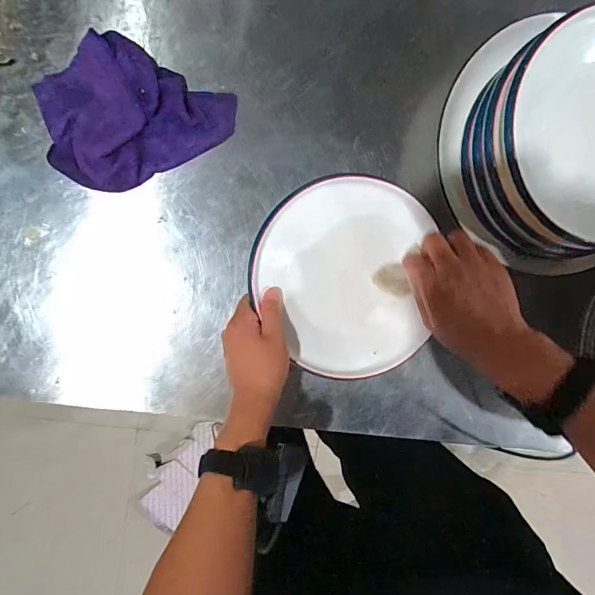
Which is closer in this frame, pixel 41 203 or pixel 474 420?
pixel 41 203

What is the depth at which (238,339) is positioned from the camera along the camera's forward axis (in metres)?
0.414

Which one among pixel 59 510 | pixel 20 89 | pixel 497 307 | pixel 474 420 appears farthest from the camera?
pixel 59 510

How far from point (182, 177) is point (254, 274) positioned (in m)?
0.146

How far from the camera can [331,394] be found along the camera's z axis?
51.5cm

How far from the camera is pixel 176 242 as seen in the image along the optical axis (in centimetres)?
47.2

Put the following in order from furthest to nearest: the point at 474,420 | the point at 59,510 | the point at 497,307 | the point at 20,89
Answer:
1. the point at 59,510
2. the point at 474,420
3. the point at 20,89
4. the point at 497,307

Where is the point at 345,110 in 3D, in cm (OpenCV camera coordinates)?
(5.7, -22.4, 47.3)

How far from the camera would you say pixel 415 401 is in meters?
0.535

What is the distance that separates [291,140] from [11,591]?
1438 mm

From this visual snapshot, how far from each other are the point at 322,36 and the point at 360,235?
9.14 inches

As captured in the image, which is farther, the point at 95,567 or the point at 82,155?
the point at 95,567

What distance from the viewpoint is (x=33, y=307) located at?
459mm

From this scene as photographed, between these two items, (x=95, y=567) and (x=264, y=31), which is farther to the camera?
(x=95, y=567)

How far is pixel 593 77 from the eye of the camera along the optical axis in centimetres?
41.2

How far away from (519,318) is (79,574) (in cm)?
151.7

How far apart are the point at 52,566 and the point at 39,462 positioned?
1.137ft

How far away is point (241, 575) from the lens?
308mm

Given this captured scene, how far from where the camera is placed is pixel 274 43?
0.455 metres

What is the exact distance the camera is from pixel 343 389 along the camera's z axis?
1.698 feet

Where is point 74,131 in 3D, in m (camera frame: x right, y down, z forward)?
(-0.246, -0.183, 0.435)

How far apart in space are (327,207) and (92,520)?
1.348 meters

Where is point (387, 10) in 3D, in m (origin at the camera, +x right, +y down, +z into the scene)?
(0.106, -0.341, 0.468)
